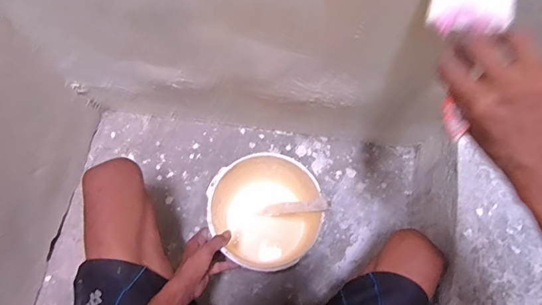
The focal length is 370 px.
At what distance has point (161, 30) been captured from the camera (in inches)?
22.34

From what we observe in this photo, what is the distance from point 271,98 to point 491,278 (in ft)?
1.582

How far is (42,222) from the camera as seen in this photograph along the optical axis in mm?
764

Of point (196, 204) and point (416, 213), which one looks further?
point (196, 204)

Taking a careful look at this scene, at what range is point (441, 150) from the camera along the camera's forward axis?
2.397 feet

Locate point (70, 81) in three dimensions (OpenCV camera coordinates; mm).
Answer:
(-409, -145, 762)

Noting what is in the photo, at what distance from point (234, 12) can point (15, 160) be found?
477mm

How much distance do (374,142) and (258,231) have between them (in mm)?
346

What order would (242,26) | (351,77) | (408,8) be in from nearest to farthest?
1. (408,8)
2. (242,26)
3. (351,77)

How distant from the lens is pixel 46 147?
2.415ft

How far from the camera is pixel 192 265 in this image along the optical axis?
1.956 ft

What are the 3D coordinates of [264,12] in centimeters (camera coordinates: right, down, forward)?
(-0.9, -19.2, 51.1)

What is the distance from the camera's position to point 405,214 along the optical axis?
0.849 meters

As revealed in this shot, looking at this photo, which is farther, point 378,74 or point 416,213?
point 416,213

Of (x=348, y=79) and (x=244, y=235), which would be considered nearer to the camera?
(x=348, y=79)

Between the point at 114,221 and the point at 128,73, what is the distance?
30.8cm

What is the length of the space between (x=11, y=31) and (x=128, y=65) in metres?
0.183

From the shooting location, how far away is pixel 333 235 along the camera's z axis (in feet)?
2.792

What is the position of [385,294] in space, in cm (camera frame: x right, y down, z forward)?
(17.9, 22.3, 58.5)

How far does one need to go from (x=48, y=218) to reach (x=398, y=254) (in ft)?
2.278

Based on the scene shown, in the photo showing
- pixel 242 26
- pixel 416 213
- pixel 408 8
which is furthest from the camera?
pixel 416 213

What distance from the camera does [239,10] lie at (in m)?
0.517

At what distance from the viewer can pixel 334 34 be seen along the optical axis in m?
0.525
